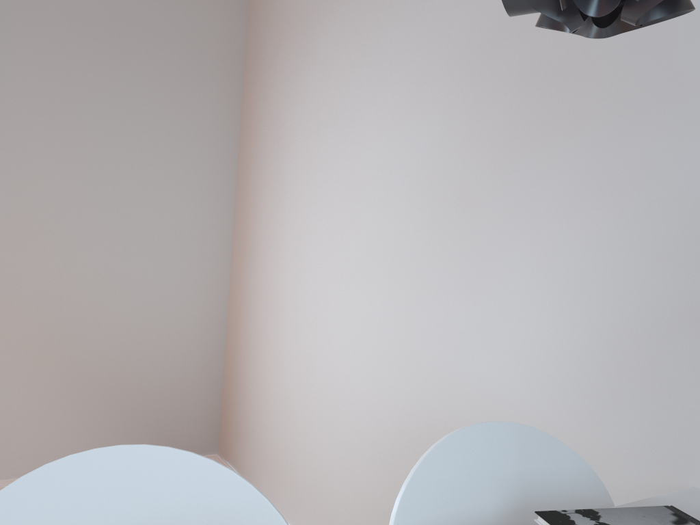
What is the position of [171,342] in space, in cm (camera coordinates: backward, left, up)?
(-281, 74, -40)

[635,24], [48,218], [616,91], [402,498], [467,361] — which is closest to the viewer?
[635,24]

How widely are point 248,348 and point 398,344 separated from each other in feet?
3.66

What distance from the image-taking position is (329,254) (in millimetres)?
2115

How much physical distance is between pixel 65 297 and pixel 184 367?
620mm

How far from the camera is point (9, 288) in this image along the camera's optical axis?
8.07ft

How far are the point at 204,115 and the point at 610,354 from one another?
218cm

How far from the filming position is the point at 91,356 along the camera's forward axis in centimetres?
264

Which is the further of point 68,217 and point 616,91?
point 68,217

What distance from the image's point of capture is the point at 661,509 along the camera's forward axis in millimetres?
789

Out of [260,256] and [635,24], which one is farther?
[260,256]

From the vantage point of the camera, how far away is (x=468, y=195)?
1.52 metres

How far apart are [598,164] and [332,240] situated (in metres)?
1.05

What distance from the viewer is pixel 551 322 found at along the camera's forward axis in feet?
4.22

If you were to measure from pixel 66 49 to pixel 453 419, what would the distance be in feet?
7.02

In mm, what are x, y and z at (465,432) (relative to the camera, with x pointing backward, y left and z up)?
(-904, -199, -263)

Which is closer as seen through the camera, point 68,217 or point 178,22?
point 68,217

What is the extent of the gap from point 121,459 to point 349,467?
1.33 meters

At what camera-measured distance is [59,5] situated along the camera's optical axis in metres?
2.49

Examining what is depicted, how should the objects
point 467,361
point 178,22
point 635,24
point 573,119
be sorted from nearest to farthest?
1. point 635,24
2. point 573,119
3. point 467,361
4. point 178,22

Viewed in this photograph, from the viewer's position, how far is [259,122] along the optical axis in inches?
107

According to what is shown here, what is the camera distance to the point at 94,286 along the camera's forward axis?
2.62 meters

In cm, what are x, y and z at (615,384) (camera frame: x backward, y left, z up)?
(-115, -54, -24)
